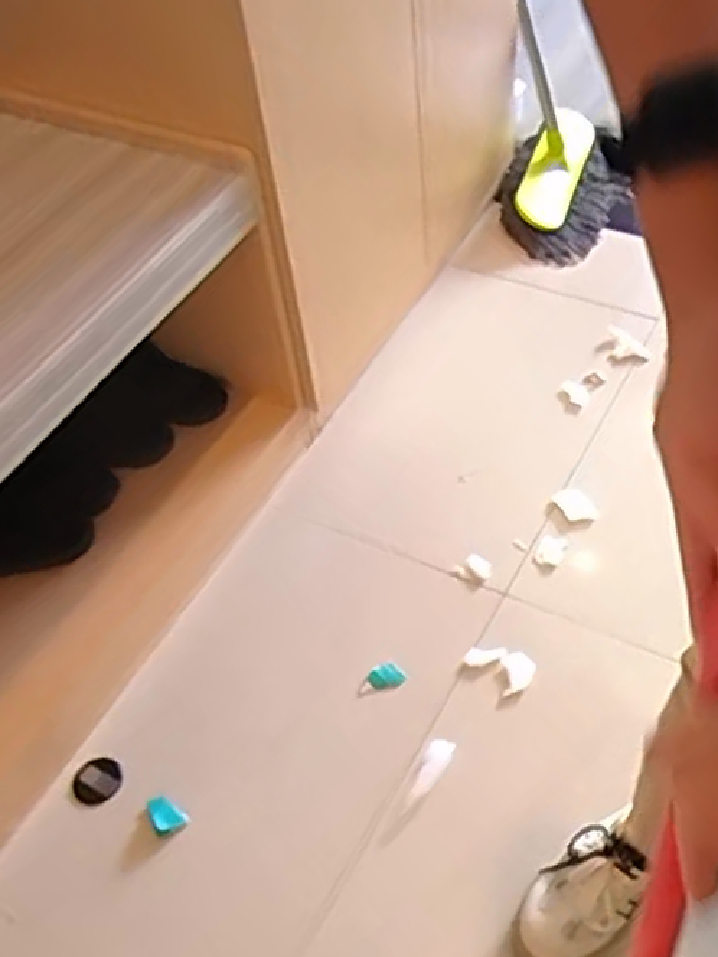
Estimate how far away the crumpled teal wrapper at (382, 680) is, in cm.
119.6
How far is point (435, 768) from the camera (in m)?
1.101
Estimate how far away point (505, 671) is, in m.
1.185
